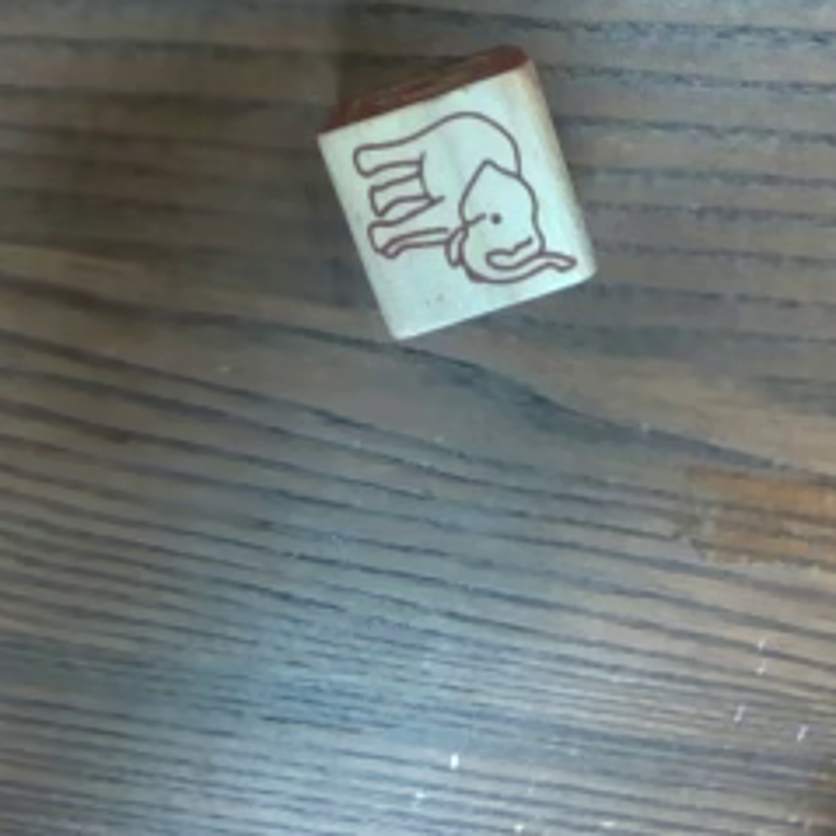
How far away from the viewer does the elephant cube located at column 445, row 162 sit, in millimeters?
Depth: 149 millimeters.
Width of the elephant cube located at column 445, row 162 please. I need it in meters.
roughly 0.029 meters
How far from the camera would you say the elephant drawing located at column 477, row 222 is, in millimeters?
Roughly 151 millimeters.
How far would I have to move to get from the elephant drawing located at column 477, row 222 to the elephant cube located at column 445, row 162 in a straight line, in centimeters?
0.9 centimeters
